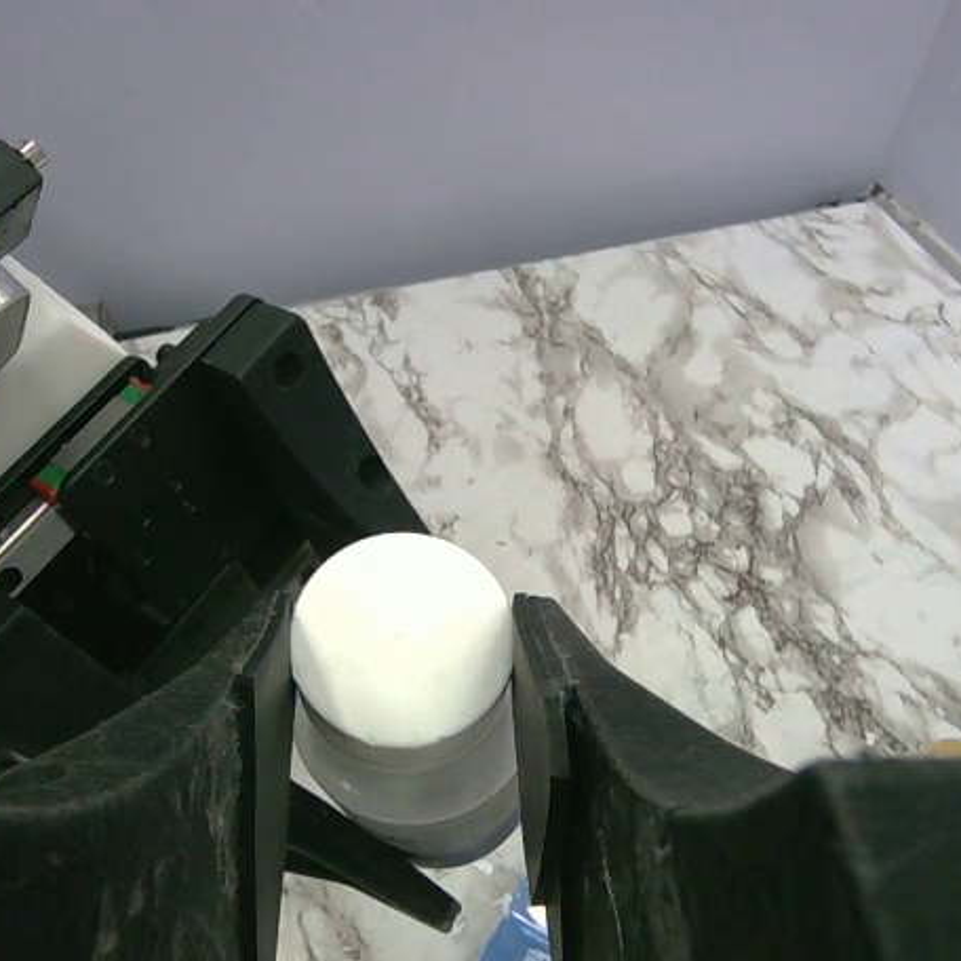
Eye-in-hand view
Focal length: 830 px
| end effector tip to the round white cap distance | 0.4 inches. |
